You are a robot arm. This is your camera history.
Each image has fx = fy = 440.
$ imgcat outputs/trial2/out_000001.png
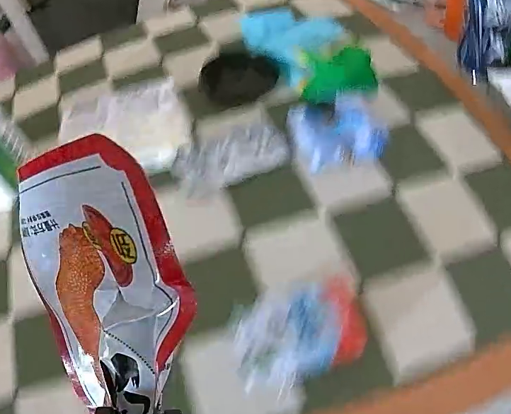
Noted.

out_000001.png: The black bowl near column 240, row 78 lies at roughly 523mm from the camera.
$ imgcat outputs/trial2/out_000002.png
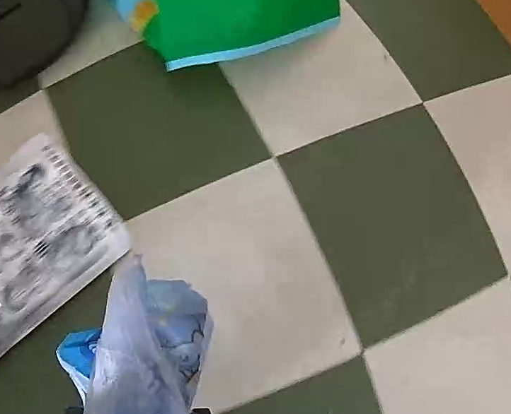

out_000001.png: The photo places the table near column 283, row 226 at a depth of 392mm.
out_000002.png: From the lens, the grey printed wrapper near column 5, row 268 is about 165mm away.
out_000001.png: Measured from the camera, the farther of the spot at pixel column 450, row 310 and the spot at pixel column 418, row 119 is the spot at pixel column 418, row 119.
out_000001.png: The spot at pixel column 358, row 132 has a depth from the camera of 426mm.
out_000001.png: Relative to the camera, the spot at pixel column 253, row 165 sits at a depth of 439mm.
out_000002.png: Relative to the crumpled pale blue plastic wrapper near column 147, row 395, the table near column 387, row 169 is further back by 92mm.
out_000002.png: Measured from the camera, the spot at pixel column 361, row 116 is 191mm away.
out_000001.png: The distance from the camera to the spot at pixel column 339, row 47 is 492mm.
